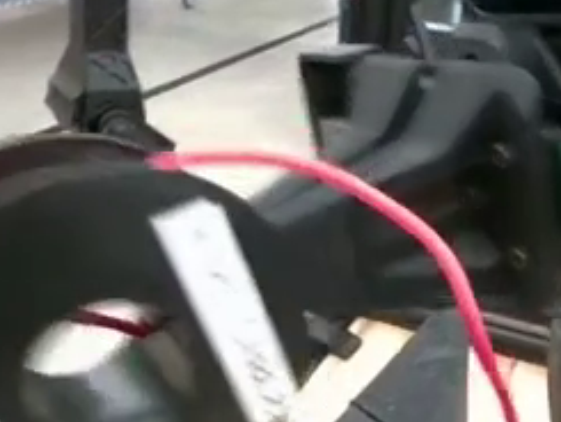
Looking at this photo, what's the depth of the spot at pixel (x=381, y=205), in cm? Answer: Roughly 15.0 cm.
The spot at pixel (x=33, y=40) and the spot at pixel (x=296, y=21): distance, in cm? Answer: Straight line: 139.6 cm.
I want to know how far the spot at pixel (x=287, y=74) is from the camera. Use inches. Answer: Approximately 141.4 in.
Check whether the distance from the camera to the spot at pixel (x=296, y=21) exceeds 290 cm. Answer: Yes.
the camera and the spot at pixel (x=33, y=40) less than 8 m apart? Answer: Yes.
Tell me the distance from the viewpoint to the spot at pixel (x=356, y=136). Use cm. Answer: Looks like 17.4 cm.
